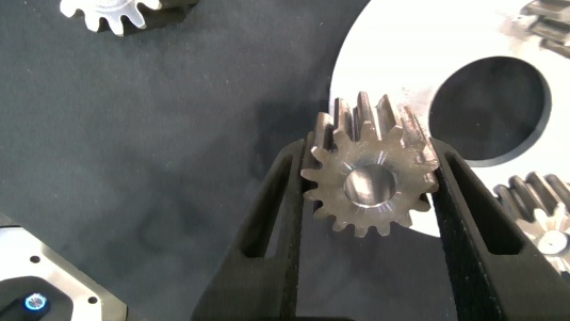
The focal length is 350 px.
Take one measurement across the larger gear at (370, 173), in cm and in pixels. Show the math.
Real size ≈ 4.7 cm
Endpoints: (358, 236), (385, 96)
Size in pixels = √((385 − 358)² + (236 − 96)²) = 143 px
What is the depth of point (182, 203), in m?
0.200
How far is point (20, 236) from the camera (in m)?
0.299
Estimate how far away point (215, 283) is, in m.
0.071
